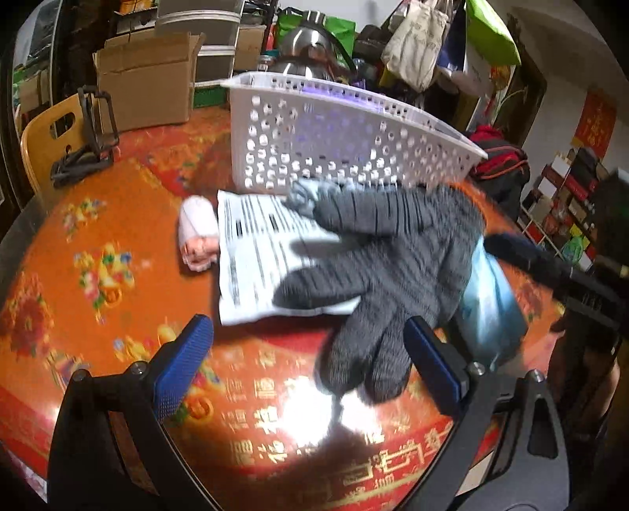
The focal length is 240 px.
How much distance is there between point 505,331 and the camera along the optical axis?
0.146 metres

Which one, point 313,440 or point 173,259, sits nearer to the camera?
point 313,440

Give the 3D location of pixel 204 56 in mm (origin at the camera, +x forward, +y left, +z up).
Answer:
(406, 253, 465)

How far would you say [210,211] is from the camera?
0.646ft

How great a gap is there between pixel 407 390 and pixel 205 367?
143mm

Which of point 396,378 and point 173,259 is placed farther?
point 173,259

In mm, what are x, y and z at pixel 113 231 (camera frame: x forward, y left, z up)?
(186, 199, 17)

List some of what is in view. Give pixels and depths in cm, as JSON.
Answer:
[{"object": "steel kettle", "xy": [307, 43], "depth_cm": 36.9}, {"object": "grey knitted glove", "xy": [393, 256], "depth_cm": 16.4}, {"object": "white printed packet", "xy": [260, 256], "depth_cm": 16.6}]

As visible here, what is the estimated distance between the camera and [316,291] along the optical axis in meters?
0.142

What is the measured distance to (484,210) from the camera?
1.357ft

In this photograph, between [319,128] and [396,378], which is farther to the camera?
[319,128]

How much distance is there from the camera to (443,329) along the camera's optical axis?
0.188 m

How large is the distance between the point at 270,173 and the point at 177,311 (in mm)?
159

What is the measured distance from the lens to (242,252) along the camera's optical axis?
167mm

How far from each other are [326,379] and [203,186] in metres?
0.244

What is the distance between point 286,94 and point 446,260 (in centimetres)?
19.0

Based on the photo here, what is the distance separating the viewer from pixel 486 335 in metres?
0.147

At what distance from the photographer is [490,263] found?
17.8 centimetres
